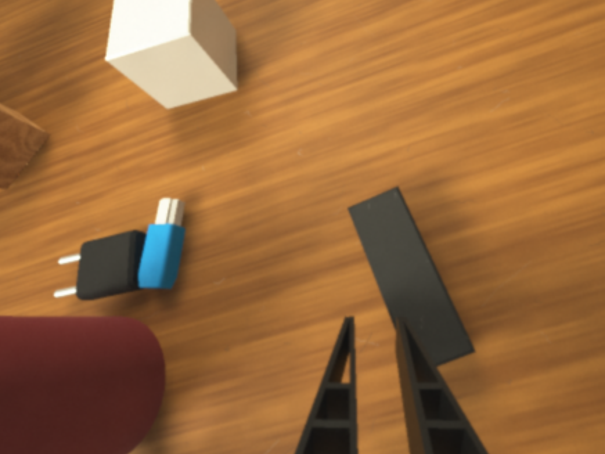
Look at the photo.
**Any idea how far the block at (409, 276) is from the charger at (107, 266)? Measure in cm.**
Roughly 16.2 cm.

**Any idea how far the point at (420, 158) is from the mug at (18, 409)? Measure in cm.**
Roughly 18.6 cm.

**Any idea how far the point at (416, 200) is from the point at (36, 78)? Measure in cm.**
Roughly 31.7 cm.

